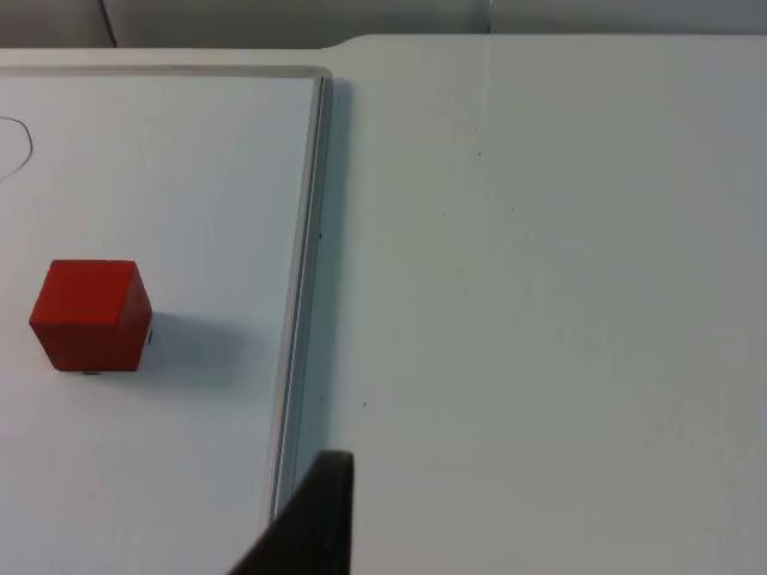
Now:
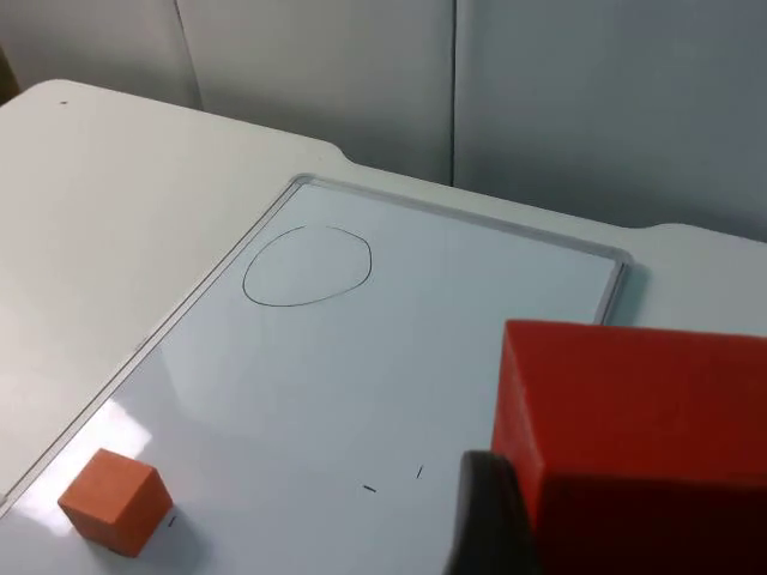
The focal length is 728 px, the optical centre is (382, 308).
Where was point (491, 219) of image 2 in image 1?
[167, 67]
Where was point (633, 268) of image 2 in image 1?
[334, 82]
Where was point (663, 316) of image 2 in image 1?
[375, 120]
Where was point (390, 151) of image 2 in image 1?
[29, 31]
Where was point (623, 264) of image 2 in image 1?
[323, 79]
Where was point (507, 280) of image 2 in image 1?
[202, 122]
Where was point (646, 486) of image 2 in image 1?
moved
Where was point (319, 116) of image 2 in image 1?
out of view
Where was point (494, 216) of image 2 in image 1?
[170, 64]
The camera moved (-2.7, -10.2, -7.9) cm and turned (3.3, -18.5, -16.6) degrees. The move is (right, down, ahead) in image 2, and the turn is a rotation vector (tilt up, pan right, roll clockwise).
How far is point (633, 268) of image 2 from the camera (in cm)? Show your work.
Match in image 1: (334, 82)
Lens distortion: small
Without the rotation = (334, 82) rotated by (-3.3, 18.5, 16.6) degrees = (633, 148)
Shift in y = 148 - 268 = -120 px
Pixels from centre = 148 - 308 = -160 px
Depth = (focal length × move down - pixels from centre × move ahead) / shift = (728 × (-10.2) - (-160) × (-7.9)) / (-120) = (-7425.6 - 1264) / (-120) = -8689.6 / (-120) = 72.4 cm
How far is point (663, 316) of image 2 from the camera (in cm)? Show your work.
Match in image 1: (375, 120)
Lens distortion: small
Without the rotation = (375, 120) rotated by (-3.3, 18.5, 16.6) degrees = (665, 195)
Shift in y = 195 - 316 = -121 px
Pixels from centre = 195 - 308 = -113 px
Depth = (focal length × move down - pixels from centre × move ahead) / shift = (728 × (-10.2) - (-113) × (-7.9)) / (-121) = (-7425.6 - 892.7) / (-121) = -8318.3 / (-121) = 68.7 cm
